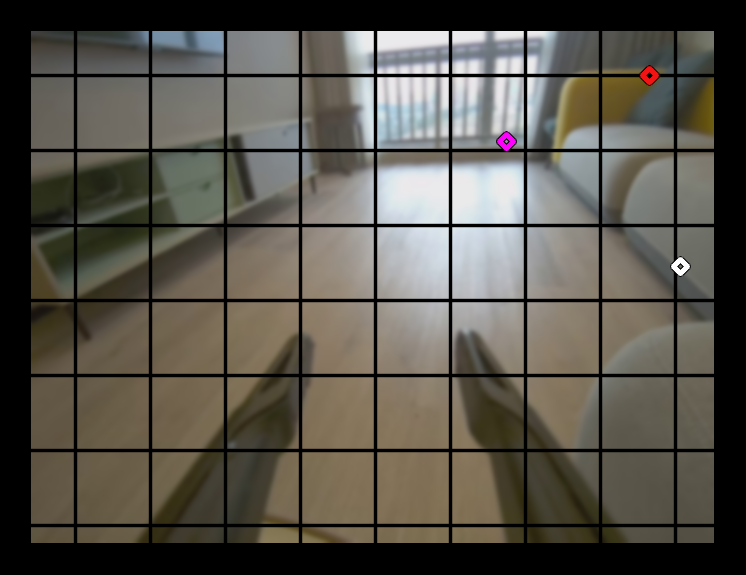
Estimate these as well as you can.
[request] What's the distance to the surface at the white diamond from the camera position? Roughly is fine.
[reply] 1.0 m
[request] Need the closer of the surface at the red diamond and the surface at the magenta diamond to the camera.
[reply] the surface at the red diamond
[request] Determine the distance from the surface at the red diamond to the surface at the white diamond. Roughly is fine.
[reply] 1.8 m
